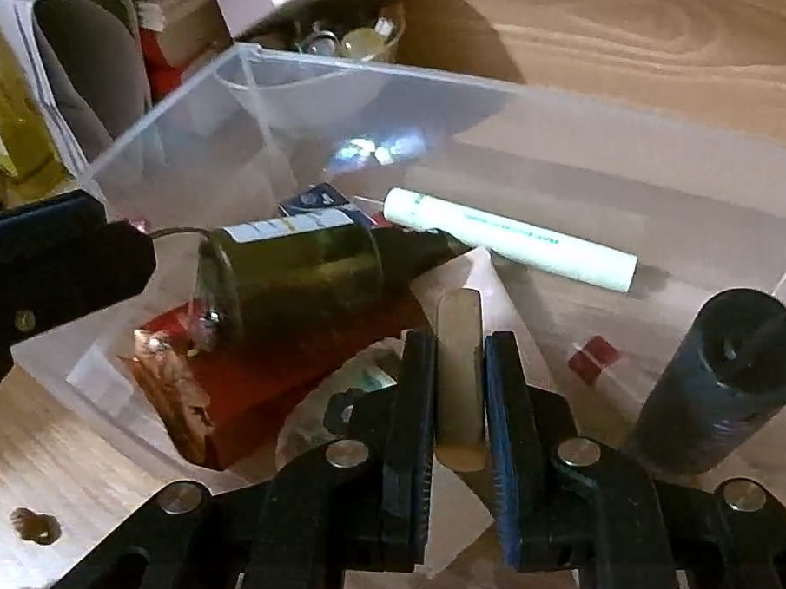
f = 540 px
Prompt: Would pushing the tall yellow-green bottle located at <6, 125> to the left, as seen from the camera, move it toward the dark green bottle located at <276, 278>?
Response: no

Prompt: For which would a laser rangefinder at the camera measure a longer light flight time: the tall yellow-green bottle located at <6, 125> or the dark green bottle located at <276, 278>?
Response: the tall yellow-green bottle

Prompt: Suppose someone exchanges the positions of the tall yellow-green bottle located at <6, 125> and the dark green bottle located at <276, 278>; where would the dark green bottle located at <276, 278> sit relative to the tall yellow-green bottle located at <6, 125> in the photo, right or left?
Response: left

